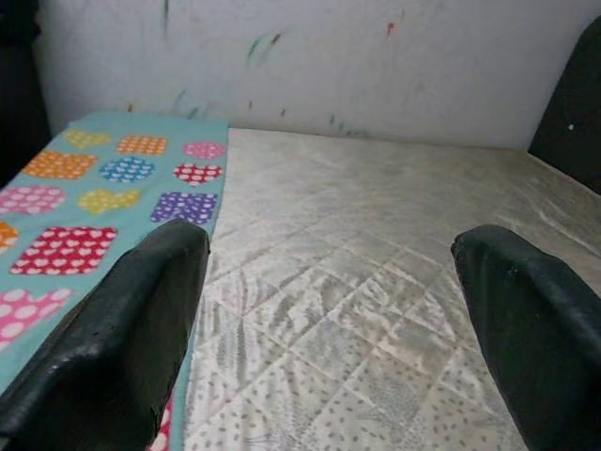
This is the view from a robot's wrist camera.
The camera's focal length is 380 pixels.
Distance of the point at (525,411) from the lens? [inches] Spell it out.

Three inches

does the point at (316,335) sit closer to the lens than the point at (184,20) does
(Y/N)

Y

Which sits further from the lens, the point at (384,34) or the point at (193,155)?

The point at (384,34)

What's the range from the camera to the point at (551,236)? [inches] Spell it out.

Thirty-nine inches

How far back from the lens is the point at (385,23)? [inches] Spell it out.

Fifty-one inches

